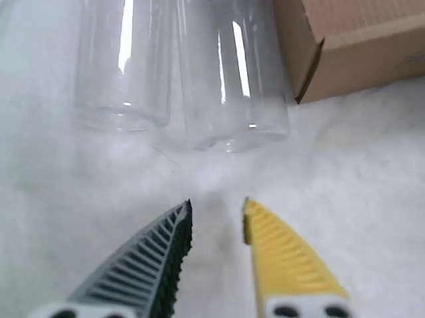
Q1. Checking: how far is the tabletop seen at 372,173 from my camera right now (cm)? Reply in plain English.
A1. The depth of the tabletop seen at 372,173 is 16.7 centimetres.

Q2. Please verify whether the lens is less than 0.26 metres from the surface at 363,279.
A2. yes

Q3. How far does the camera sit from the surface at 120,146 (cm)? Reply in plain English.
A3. In this image, the depth of the surface at 120,146 is roughly 18.7 centimetres.

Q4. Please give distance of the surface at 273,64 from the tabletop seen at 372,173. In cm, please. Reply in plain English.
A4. The actual distance between the surface at 273,64 and the tabletop seen at 372,173 is close to 8.2 centimetres.

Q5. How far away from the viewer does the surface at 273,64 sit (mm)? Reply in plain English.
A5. From the viewpoint of this photo, the surface at 273,64 is 172 millimetres away.

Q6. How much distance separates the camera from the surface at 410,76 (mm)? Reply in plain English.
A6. The camera is separated from the surface at 410,76 by 173 millimetres.

